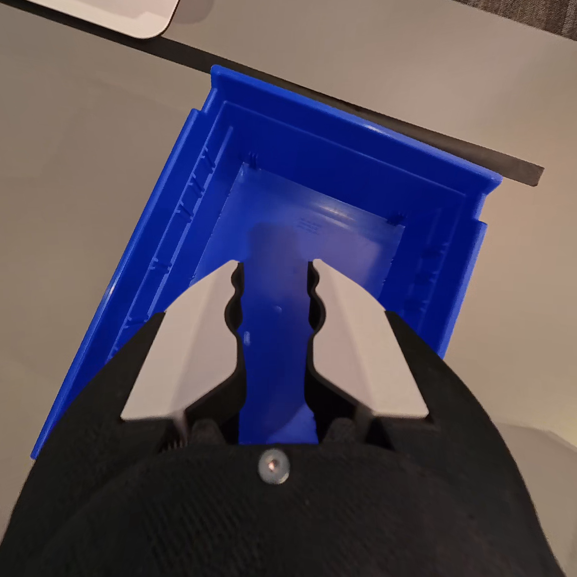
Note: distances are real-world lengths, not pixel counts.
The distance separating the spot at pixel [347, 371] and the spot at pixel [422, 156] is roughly 7.0 inches.
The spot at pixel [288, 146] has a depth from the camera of 9.0 inches.
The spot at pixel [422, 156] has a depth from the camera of 7.4 inches.
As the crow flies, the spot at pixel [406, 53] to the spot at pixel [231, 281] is 13.9 inches.
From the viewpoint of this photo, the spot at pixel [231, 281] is 4.4 inches away.
